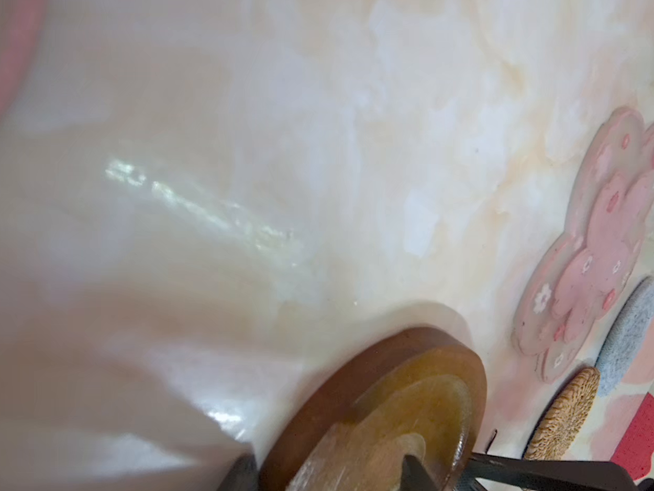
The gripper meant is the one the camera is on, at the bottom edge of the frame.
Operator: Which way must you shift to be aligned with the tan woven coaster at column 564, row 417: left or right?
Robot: right
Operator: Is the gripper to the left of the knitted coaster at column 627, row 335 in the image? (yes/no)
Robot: yes
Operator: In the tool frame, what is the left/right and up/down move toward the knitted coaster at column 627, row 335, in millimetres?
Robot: right by 258 millimetres / down by 92 millimetres
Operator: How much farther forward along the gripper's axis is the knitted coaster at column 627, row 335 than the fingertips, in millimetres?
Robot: 180 millimetres
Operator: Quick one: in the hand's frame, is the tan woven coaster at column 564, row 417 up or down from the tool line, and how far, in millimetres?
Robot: down by 129 millimetres
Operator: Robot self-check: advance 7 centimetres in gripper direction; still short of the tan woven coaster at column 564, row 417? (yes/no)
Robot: yes
